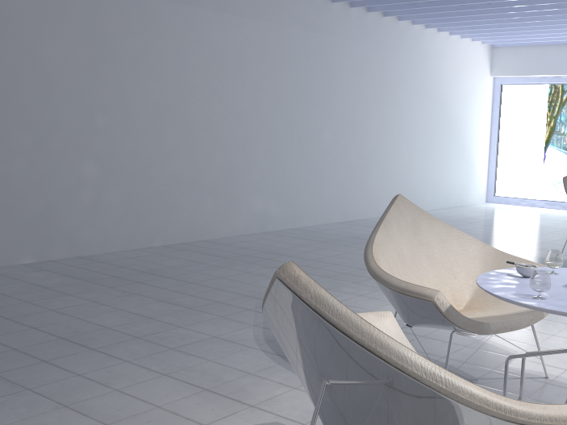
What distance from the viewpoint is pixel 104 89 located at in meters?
5.70

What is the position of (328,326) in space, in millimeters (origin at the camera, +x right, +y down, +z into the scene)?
(95, 238, 1498)

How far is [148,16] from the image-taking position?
5.96 metres

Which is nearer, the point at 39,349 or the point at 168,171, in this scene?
the point at 39,349

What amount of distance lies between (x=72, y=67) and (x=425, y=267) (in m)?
3.41

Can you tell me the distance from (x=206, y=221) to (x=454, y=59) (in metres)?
5.19

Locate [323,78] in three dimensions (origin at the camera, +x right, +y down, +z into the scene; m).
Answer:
(0.44, -1.47, 7.83)

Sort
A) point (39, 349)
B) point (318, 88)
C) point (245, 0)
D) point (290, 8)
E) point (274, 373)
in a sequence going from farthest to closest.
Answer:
point (318, 88), point (290, 8), point (245, 0), point (39, 349), point (274, 373)

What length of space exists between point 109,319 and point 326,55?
4796mm

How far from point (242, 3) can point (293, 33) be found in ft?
2.63

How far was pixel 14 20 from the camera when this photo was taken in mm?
5081

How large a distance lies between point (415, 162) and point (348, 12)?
242 centimetres

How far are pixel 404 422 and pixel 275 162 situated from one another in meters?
5.91

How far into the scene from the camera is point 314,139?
782cm

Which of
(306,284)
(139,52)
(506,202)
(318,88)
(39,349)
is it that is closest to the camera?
(306,284)

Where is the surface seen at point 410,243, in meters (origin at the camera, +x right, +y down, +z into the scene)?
(0.59, 0.14, 3.31)

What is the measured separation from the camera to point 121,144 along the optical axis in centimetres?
588

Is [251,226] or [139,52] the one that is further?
[251,226]

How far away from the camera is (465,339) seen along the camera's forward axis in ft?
12.1

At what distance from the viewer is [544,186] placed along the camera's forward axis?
12.4 metres

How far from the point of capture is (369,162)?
870 centimetres

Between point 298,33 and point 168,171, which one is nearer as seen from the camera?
point 168,171

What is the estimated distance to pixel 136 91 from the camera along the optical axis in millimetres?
5942
